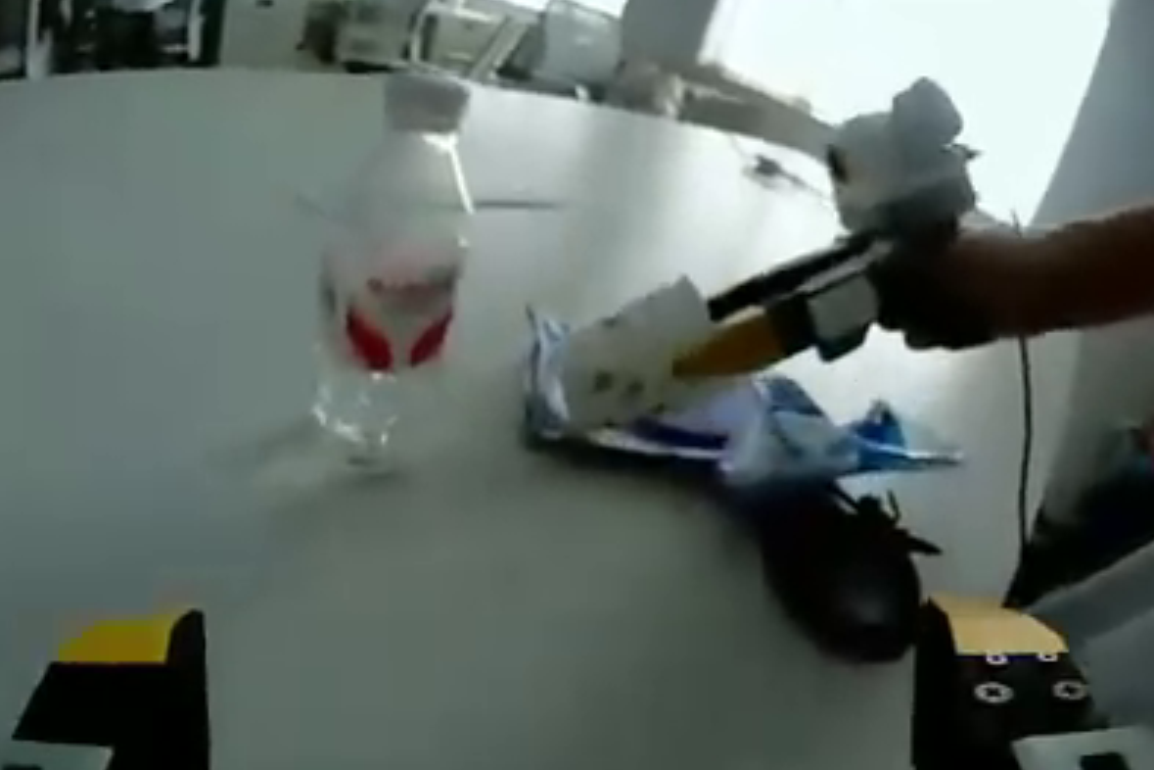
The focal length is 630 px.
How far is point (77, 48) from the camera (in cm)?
193.0
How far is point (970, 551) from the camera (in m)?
0.358
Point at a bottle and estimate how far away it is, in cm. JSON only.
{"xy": [400, 221], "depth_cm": 21.9}
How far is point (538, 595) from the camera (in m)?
0.254
